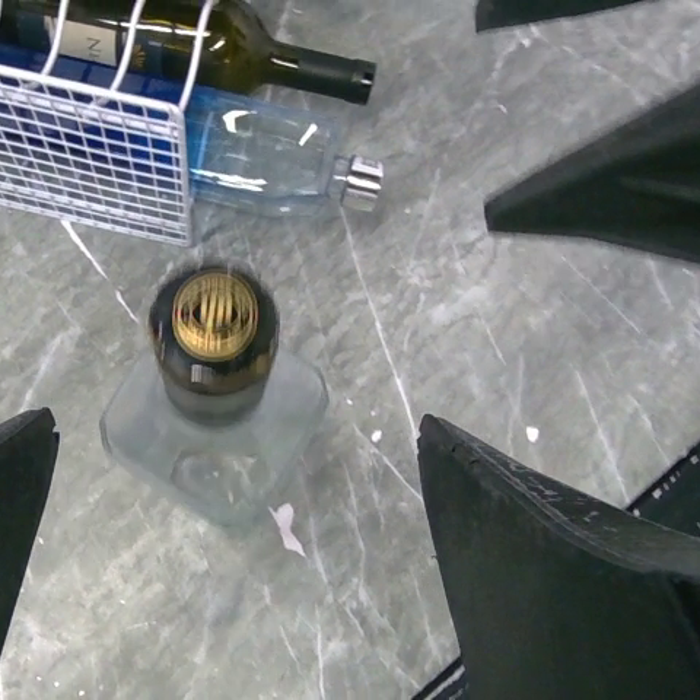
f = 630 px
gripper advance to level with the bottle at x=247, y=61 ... 13.7 inches
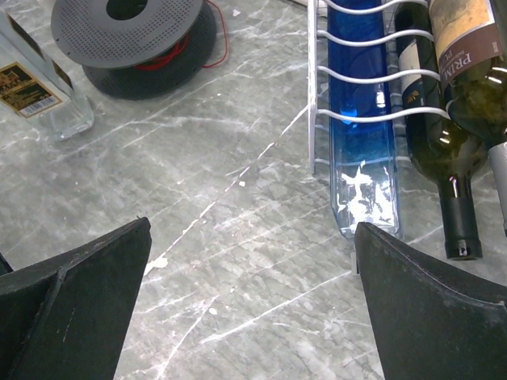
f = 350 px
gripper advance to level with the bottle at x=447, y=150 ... 6.1 inches
